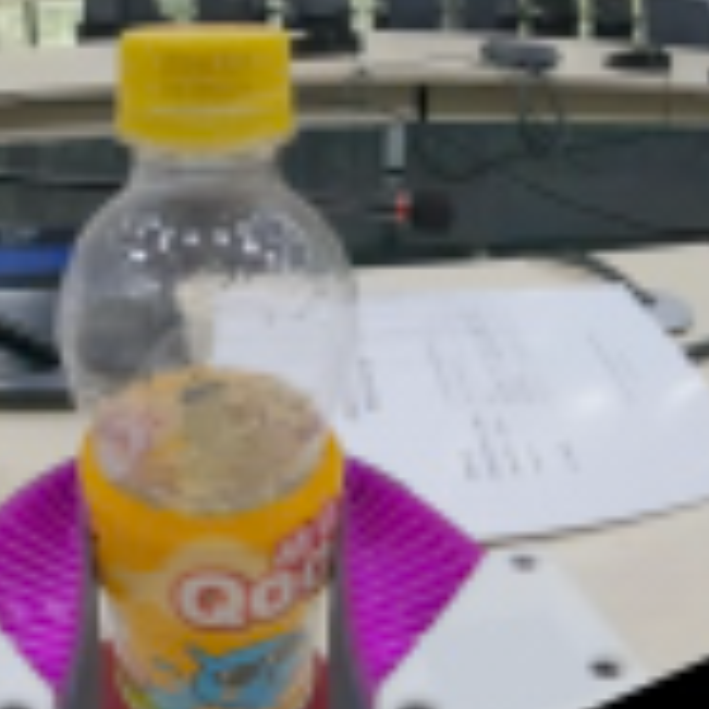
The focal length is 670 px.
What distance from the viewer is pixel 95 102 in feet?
4.335

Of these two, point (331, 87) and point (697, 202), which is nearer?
point (331, 87)

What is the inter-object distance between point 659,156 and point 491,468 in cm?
177.9

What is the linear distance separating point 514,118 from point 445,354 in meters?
1.301

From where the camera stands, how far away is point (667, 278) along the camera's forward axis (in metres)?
0.518

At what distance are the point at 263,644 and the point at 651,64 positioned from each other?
1.915 meters

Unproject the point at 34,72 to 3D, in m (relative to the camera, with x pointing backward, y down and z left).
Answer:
(-1.500, -0.731, 0.838)

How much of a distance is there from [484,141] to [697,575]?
1651 millimetres

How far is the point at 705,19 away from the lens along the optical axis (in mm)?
2759

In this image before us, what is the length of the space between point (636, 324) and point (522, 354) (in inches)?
3.92

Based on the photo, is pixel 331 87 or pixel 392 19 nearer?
pixel 331 87

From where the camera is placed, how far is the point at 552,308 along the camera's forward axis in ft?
1.453

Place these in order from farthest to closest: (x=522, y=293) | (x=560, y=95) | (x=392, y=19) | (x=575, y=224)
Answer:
(x=392, y=19), (x=575, y=224), (x=560, y=95), (x=522, y=293)

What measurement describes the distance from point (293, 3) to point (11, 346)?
4.623m

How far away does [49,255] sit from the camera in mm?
385

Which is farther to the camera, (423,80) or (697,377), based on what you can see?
(423,80)

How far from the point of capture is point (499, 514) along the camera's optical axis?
0.290 m

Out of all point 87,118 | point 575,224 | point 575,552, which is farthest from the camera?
point 575,224

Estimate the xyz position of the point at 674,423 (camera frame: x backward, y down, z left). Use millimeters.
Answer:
(-343, 47, -182)

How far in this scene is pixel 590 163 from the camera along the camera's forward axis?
5.731ft

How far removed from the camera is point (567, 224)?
185.4 cm

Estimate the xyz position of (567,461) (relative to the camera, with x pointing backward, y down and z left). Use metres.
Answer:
(-0.320, 0.057, -0.108)

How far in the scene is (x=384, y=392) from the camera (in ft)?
1.184
